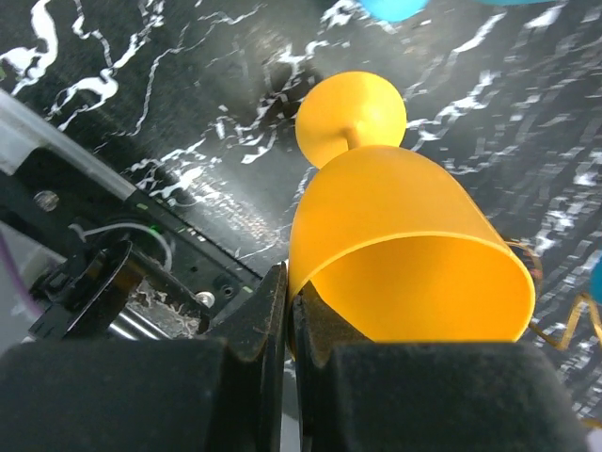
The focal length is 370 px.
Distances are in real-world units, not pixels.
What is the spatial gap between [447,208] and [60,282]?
185mm

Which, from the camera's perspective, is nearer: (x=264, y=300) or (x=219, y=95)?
(x=264, y=300)

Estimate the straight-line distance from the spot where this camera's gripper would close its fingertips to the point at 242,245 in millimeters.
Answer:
190

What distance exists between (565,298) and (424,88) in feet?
1.23

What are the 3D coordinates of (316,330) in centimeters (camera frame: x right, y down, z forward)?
(0.5, 2.3, 8.4)

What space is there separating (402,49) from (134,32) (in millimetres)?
205

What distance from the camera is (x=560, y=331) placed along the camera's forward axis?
519 mm

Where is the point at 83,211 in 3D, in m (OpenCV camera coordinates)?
(-0.166, -0.014, 0.288)

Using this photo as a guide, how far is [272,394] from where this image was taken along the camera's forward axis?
0.07m

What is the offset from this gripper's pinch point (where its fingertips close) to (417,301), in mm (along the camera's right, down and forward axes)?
(56, 13, 13)

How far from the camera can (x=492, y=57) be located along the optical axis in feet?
1.06

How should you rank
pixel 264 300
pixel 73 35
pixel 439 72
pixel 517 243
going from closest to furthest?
pixel 264 300
pixel 73 35
pixel 439 72
pixel 517 243

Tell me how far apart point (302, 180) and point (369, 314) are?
181mm

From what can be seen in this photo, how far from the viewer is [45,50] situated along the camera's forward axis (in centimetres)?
24.0

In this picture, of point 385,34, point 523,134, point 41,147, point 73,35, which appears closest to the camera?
point 73,35

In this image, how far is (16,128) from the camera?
0.25 metres

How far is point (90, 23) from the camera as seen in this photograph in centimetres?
24.0

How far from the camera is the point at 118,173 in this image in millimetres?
283

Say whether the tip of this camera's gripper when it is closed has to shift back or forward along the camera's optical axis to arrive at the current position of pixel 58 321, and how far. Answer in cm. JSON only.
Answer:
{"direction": "forward", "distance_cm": 3.2}

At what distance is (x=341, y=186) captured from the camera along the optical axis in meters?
0.13

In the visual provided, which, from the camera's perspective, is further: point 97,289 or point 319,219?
point 97,289

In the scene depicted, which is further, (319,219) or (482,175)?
(482,175)

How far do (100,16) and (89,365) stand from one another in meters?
0.28

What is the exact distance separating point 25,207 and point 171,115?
0.13 metres

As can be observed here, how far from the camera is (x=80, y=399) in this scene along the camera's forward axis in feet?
0.10

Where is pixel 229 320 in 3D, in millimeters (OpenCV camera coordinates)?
(-16, 23, 91)

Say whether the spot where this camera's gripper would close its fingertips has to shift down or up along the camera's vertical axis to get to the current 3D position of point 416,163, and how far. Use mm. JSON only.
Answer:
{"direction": "up", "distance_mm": 43}
